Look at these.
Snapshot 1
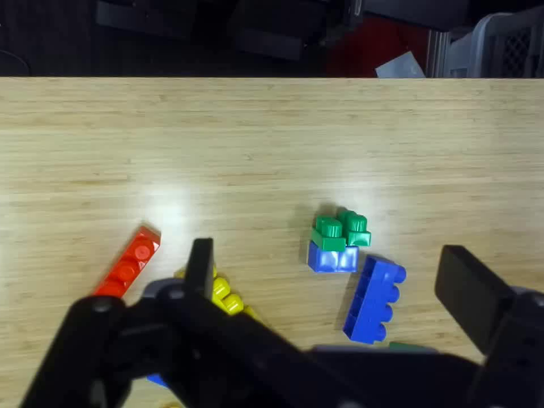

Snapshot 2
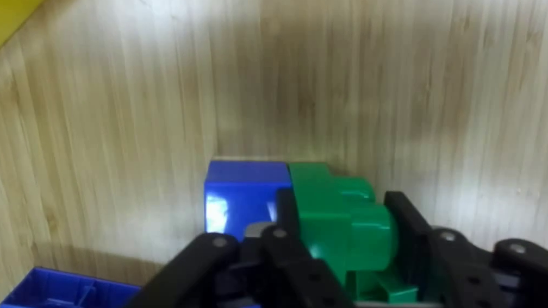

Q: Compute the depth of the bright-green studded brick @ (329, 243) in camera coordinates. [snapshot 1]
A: 21.6 inches
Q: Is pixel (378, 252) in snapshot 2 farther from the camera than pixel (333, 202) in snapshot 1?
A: no
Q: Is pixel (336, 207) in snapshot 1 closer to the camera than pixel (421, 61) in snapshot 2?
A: no
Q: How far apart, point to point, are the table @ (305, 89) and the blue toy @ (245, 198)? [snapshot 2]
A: 2.3 inches
